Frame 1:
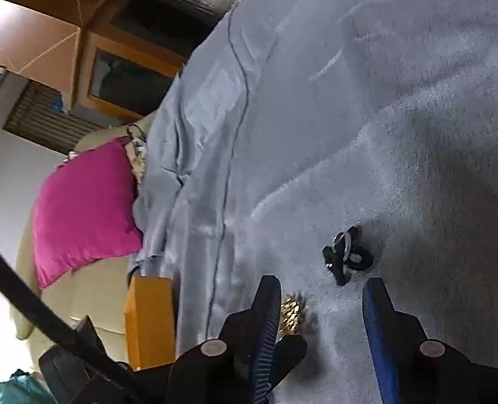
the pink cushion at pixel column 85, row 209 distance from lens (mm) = 814
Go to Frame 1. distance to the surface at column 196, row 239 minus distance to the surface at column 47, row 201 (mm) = -378
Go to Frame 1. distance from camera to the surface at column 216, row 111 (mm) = 633
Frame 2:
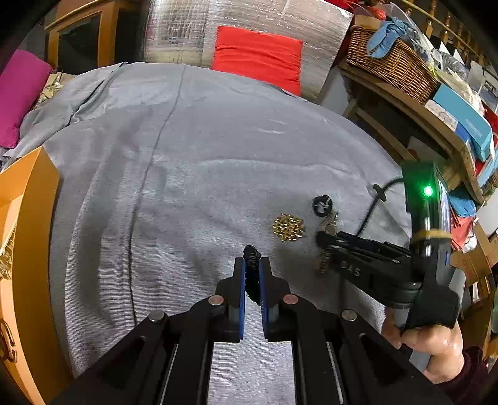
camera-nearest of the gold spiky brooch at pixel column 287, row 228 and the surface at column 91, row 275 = surface at column 91, row 275
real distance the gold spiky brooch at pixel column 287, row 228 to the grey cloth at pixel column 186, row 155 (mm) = 181
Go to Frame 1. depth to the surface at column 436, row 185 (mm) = 152
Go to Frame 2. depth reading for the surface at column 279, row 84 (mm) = 643
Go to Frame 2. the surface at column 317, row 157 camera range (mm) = 330
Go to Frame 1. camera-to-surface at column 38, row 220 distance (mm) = 833
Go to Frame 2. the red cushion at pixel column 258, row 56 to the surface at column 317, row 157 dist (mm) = 618
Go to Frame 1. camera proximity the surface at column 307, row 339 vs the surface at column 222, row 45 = surface at column 307, row 339
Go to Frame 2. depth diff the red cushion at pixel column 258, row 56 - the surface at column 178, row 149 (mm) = 325
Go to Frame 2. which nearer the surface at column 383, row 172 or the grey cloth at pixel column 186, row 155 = grey cloth at pixel column 186, row 155
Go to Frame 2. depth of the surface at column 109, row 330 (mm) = 107
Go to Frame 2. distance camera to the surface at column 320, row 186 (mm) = 278
